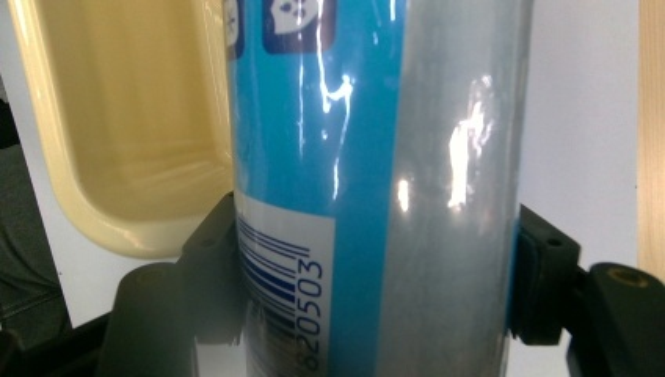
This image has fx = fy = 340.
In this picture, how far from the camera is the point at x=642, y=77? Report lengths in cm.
28

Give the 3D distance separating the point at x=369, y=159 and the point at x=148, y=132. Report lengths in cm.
15

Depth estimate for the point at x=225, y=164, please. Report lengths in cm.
25

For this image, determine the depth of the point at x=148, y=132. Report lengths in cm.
17

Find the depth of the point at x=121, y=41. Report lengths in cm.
15

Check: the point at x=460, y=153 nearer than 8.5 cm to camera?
yes

